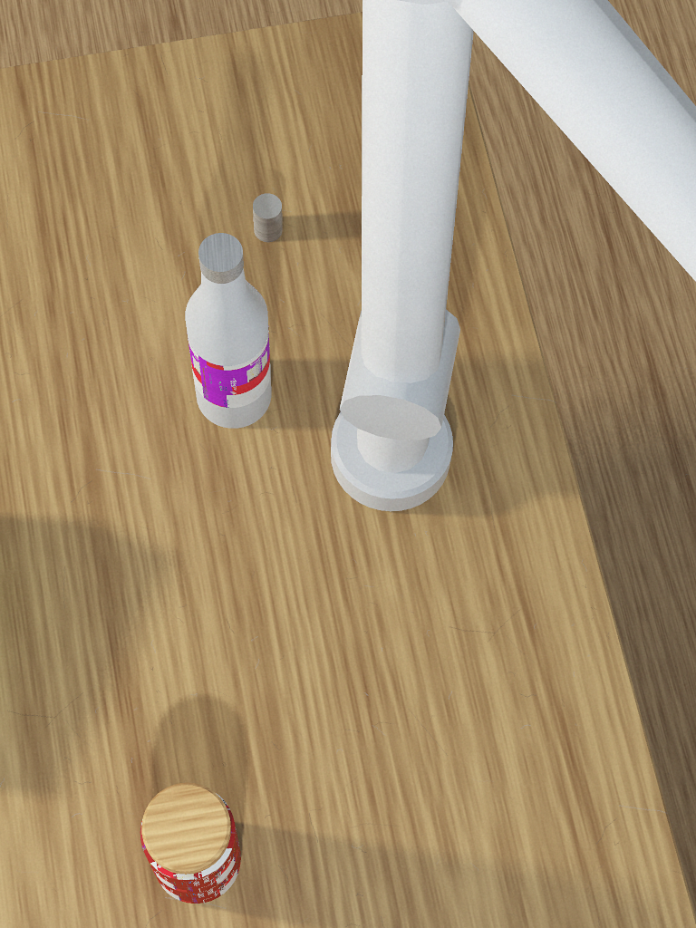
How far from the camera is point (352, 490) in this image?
1.35 metres

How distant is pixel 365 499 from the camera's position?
4.445ft

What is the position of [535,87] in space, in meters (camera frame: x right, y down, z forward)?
(0.086, -0.174, 0.813)

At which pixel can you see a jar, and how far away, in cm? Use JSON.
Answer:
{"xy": [191, 843], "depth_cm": 113.8}

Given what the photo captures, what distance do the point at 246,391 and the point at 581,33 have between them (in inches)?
23.22

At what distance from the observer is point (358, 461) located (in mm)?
1347

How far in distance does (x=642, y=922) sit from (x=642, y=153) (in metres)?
0.64

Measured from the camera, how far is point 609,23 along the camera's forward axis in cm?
79.9

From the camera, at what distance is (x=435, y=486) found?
1354mm

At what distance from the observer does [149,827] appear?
3.746 feet

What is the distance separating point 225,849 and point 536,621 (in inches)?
12.70

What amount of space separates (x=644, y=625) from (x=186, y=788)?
1236 millimetres

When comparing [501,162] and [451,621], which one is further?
[501,162]

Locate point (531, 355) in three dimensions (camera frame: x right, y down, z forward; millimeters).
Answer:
(148, -88, 1423)

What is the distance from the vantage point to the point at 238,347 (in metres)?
1.26

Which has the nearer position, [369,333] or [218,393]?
[369,333]

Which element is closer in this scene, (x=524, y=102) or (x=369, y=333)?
(x=369, y=333)

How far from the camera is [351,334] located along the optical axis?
1426 mm
